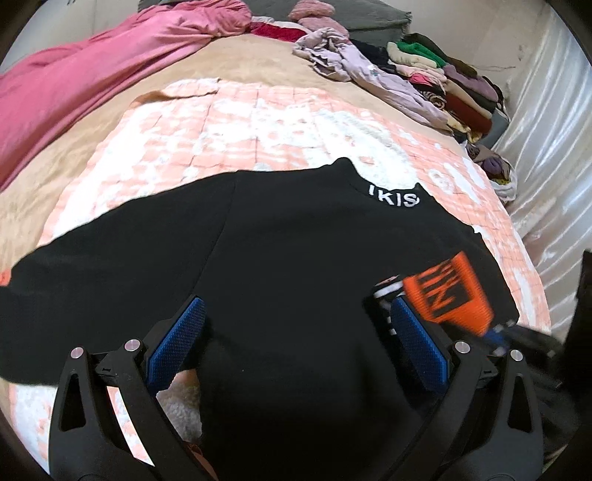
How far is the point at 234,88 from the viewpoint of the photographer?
376 millimetres

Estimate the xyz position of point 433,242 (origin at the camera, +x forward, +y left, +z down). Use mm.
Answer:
(248, -171, 8)

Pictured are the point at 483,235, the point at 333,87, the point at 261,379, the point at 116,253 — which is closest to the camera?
the point at 261,379

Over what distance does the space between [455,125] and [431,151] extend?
1275 mm

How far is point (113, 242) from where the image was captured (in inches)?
5.61

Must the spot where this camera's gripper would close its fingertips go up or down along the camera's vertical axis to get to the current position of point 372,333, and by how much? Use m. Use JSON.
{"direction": "down", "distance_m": 0.037}

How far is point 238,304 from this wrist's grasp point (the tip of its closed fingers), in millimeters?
40

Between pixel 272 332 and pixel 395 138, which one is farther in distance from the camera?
pixel 395 138

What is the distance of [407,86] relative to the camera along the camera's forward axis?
930 millimetres

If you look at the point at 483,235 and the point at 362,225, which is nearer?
the point at 362,225

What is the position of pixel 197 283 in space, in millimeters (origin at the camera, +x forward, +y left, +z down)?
(144, 68, 32)

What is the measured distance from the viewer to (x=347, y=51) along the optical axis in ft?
2.119

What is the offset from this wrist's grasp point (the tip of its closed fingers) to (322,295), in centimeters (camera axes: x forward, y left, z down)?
(3.1, -2.0, 0.8)

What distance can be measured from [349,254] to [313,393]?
0.389 ft

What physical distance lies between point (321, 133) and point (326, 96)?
192 mm

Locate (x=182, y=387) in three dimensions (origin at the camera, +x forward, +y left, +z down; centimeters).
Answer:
(10.7, 7.1, 9.6)

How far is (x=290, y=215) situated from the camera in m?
0.198

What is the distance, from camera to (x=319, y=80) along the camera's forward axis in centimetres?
56.2

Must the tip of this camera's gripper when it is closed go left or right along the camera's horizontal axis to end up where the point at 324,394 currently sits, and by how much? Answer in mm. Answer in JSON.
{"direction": "right", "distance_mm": 19}

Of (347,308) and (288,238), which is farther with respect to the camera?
(288,238)

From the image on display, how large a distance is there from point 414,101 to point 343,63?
0.282m

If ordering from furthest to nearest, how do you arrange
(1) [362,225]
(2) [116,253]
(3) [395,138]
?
(3) [395,138], (1) [362,225], (2) [116,253]

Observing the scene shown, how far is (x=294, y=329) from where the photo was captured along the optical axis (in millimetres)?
140

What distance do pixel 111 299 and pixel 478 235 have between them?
0.452 m

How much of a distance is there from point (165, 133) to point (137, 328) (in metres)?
0.252

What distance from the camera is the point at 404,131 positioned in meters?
0.493

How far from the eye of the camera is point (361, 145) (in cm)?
35.3
